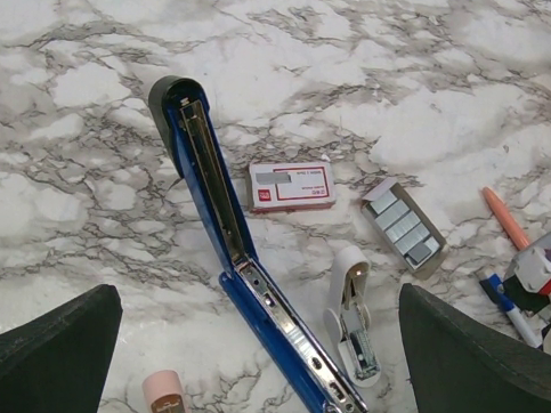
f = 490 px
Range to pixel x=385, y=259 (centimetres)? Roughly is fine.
41 cm
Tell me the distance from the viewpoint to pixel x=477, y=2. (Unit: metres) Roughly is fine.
0.53 m
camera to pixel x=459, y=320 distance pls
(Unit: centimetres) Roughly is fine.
11 cm
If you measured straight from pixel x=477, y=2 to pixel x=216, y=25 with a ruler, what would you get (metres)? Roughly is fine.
0.29 m
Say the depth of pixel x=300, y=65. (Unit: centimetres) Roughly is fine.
45 cm
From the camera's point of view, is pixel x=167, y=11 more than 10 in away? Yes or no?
Yes
